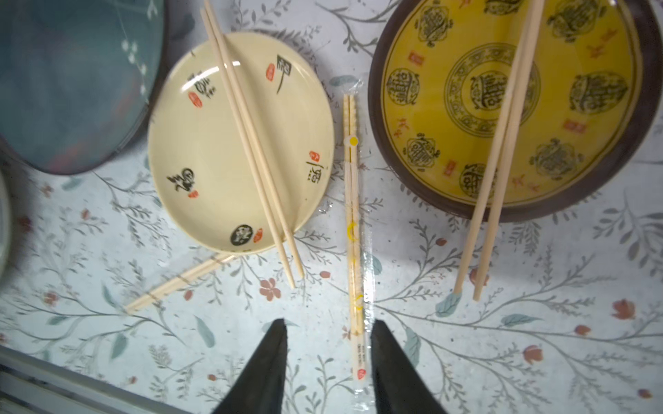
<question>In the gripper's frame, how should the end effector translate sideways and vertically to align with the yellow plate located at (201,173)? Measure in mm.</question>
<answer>left by 108 mm, up by 22 mm</answer>
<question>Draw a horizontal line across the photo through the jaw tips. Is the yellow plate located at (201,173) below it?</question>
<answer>no</answer>
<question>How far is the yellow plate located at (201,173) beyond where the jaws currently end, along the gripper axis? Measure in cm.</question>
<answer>about 11.9 cm</answer>
